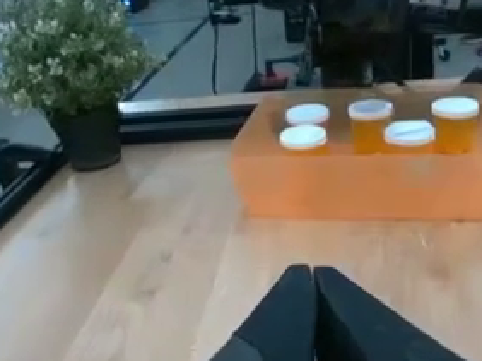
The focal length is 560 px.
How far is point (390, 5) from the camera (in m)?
0.427
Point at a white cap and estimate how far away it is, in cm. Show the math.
Position in the image: (407, 132)
Edge pixels: (385, 133), (433, 133)
Size in pixels = 433 − 385 = 48 px
Actual size ≈ 4.3 cm
Depth = focal length × actual size ÷ size in pixels = 560 × 4.3 ÷ 48 = 50.2 cm
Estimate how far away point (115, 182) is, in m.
0.648
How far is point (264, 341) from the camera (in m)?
0.074
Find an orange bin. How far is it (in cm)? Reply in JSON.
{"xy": [335, 185], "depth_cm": 49.5}
